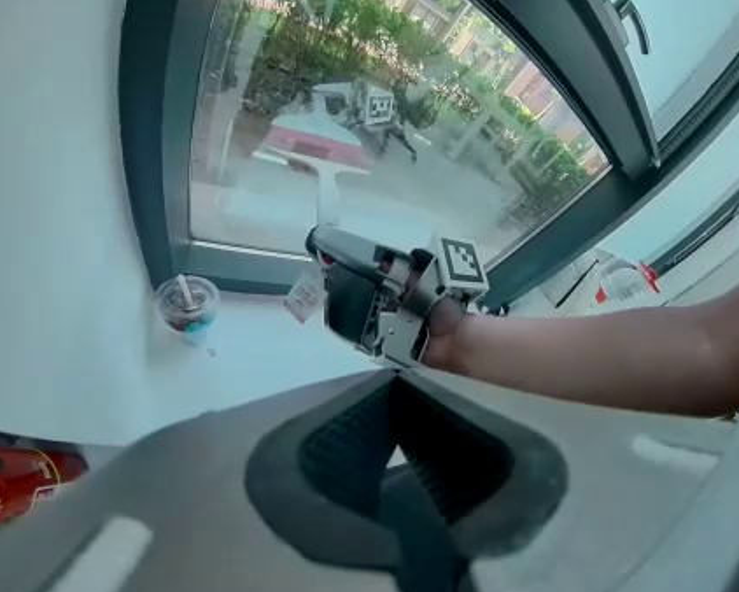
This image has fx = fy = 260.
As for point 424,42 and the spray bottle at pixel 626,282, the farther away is the spray bottle at pixel 626,282.
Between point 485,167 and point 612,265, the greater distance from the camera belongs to point 612,265.
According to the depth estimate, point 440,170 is 47.4 cm from the camera.
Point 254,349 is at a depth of 51.1 cm.
